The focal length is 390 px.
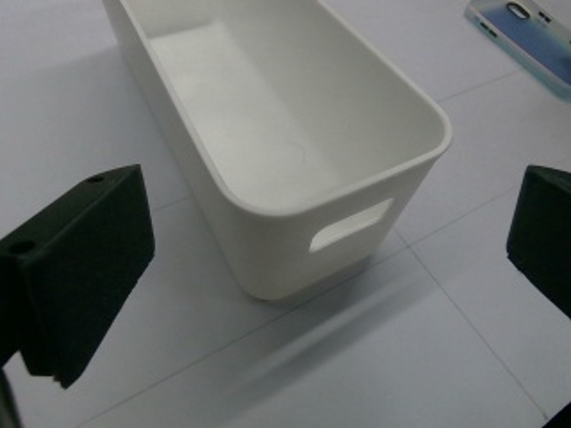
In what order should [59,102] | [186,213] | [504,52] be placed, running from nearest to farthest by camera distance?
1. [186,213]
2. [59,102]
3. [504,52]

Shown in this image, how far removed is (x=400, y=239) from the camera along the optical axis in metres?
0.23

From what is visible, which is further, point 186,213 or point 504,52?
point 504,52

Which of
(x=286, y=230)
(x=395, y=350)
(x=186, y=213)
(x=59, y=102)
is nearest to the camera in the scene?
(x=286, y=230)

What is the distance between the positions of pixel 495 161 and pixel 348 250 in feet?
0.51

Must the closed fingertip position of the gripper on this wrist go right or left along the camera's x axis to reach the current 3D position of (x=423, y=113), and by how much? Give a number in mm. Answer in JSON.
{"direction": "right", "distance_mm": 48}

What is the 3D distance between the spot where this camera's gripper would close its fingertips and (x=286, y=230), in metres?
0.03

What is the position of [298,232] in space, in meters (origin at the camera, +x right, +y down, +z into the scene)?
(0.005, 0.007, 0.138)

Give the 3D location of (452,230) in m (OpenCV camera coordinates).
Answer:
(0.104, 0.011, 0.236)

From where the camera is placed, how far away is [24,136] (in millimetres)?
263

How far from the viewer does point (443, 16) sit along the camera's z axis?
0.38 metres

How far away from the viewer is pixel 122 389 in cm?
18.0

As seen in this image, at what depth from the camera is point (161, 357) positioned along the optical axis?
0.19 m

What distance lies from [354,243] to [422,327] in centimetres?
6.3

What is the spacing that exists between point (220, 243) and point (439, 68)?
25.1 centimetres

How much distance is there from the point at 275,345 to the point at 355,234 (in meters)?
0.07

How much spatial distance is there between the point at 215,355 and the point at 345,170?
0.13 metres

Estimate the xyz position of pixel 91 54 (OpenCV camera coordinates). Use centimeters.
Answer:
(-15.4, -12.7, 31.5)

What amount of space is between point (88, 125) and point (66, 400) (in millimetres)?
176

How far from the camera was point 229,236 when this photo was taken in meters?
0.16

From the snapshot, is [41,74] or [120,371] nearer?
[120,371]

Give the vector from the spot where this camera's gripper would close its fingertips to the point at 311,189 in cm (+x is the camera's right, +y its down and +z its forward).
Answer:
(0.6, -1.1, 13.9)

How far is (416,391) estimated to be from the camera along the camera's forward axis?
0.600ft

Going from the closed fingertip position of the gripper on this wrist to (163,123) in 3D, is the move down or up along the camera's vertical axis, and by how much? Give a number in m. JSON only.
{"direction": "up", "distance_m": 0.048}

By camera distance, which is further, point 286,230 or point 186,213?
point 186,213

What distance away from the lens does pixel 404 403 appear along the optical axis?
0.589 feet

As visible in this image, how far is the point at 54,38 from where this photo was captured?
0.33m
